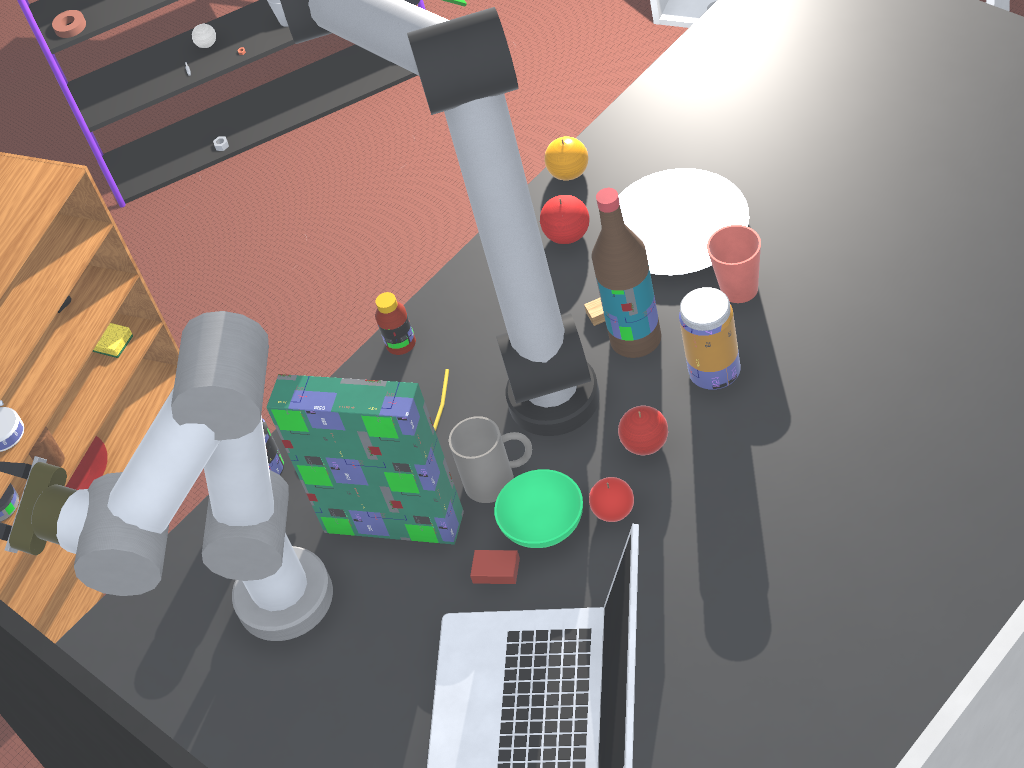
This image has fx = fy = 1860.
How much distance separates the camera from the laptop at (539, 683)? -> 2.38 m
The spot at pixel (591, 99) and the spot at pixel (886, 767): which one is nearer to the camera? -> the spot at pixel (886, 767)
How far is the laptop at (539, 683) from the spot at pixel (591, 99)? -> 2.31 m
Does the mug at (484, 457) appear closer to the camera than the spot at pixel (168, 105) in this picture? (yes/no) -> yes
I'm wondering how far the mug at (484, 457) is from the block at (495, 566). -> 0.15 m
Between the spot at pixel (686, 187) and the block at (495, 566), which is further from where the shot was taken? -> the spot at pixel (686, 187)
